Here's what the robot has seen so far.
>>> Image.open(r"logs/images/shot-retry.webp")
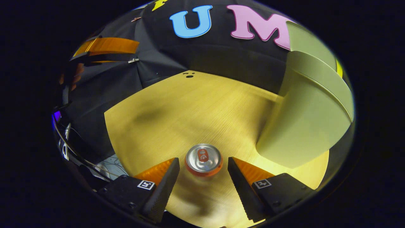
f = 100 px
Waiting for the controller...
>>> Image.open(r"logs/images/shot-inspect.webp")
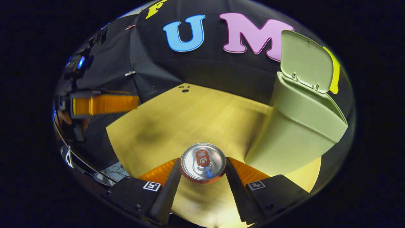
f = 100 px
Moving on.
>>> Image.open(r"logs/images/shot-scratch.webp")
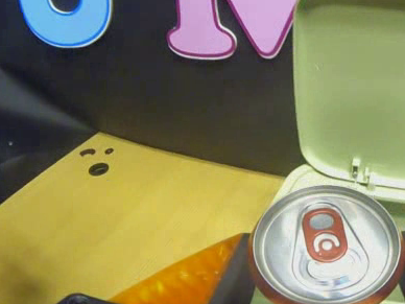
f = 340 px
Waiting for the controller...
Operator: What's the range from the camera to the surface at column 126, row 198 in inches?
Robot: 27.5 inches
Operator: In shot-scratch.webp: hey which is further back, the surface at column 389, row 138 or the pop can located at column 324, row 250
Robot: the surface at column 389, row 138
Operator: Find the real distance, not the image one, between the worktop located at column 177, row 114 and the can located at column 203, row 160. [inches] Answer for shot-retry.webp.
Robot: 10.4 inches
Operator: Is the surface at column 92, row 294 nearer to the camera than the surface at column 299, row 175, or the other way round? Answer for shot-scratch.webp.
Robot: the surface at column 299, row 175
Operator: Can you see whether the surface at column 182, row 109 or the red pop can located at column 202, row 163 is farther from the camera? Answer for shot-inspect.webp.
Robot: the surface at column 182, row 109
